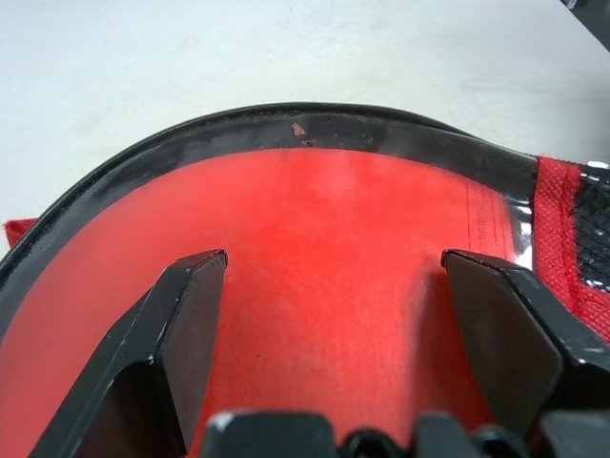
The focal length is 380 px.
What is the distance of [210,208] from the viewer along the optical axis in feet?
0.437

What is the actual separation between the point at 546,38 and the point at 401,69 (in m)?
0.098

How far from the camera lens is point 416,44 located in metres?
0.227

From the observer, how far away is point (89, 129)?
17.7cm

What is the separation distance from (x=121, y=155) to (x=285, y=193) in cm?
7.1

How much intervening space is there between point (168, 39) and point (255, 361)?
0.773 feet

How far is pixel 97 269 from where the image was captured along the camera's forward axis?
0.394ft

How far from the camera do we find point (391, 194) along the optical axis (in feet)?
0.423

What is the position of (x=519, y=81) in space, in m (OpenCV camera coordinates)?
(0.113, -0.079, 0.192)

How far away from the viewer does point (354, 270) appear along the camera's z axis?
111 mm

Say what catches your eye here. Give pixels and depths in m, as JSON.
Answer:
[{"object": "case", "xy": [325, 200], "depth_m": 0.130}]

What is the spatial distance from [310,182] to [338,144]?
2.1 cm

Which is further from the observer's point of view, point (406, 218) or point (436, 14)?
point (436, 14)

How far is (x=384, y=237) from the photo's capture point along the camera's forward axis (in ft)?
0.387

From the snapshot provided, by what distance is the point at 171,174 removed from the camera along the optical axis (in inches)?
5.78

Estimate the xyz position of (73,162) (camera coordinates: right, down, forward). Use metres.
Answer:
(-0.098, -0.030, 0.158)

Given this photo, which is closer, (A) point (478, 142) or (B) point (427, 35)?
(A) point (478, 142)

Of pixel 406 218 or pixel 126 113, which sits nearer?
pixel 406 218
